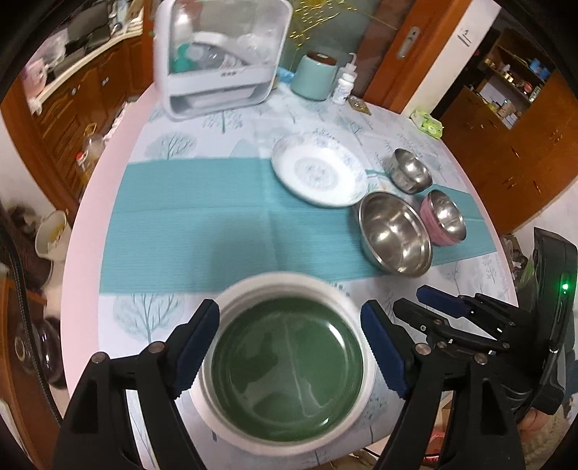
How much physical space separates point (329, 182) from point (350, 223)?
82 mm

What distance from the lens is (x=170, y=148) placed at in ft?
1.09

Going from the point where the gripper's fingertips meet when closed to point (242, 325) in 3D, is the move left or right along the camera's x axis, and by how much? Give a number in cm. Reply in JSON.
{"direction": "left", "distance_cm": 5.0}

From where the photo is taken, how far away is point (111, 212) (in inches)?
9.94

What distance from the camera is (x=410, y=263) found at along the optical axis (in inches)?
12.87

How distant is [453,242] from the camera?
33.3cm

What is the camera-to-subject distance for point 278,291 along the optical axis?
0.26 metres

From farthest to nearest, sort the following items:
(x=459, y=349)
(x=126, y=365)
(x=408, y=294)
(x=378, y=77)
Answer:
(x=378, y=77), (x=408, y=294), (x=459, y=349), (x=126, y=365)

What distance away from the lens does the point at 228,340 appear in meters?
0.22

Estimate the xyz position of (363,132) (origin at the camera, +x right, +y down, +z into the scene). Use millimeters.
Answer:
(201, -300, 514)

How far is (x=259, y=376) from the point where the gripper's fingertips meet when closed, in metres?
0.14

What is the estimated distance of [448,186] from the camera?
1.766ft

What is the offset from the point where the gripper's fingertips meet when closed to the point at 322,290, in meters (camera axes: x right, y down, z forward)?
(0.042, 0.022, 0.137)

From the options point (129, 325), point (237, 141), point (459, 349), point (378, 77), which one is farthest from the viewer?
point (378, 77)

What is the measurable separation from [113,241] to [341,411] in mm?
369

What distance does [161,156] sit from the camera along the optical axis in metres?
0.32

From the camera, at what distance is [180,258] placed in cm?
25.7

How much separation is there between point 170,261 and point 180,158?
0.616 feet

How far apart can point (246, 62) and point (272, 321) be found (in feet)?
1.50

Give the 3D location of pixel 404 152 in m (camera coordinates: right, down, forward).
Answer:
(0.264, -0.209, 0.424)

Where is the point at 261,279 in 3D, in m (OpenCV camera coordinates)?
(-0.031, 0.040, 0.255)

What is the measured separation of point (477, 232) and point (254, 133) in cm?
66.4

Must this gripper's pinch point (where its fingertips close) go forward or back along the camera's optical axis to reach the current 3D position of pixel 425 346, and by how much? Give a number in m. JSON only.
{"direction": "back", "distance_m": 0.060}

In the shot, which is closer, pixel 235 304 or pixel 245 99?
pixel 235 304

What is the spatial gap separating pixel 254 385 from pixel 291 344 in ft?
0.21

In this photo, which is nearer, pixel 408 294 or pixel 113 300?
pixel 113 300

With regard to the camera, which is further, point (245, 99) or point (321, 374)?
point (245, 99)
